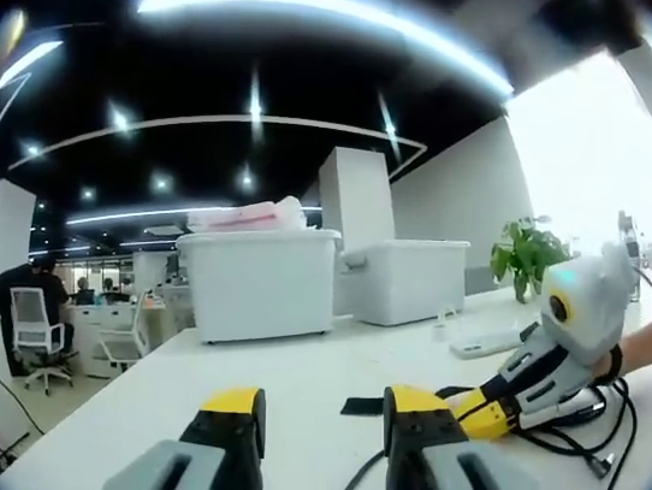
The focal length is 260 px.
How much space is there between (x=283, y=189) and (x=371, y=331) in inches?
173.39

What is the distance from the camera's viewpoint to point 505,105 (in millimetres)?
2131

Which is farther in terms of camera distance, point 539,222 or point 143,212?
point 143,212

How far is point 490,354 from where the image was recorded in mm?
321

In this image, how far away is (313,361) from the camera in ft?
1.392

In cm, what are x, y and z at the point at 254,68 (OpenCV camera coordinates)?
(-70.6, -179.0, 201.8)

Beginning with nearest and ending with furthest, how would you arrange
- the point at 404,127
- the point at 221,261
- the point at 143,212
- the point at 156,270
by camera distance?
the point at 221,261, the point at 404,127, the point at 143,212, the point at 156,270

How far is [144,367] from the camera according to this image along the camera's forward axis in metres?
0.346

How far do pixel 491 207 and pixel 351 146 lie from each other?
2145mm

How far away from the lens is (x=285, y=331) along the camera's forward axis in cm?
62.8

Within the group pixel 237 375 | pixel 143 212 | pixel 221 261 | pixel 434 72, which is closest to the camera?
pixel 237 375

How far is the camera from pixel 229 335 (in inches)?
22.93

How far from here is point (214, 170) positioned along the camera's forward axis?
3.775 m

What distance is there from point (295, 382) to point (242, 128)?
333.5 cm

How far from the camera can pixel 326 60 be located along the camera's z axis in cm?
203.0

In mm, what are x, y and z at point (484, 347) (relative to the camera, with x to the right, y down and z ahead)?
(261, 162, 333)

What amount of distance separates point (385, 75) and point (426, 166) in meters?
1.857

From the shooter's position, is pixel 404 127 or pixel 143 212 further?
pixel 143 212

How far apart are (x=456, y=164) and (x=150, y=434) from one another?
3754 millimetres

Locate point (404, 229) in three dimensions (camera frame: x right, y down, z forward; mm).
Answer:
(1369, -285, 4272)

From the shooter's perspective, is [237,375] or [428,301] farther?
[428,301]

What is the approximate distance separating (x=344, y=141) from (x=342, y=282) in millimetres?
3085

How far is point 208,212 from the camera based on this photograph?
26.55 inches
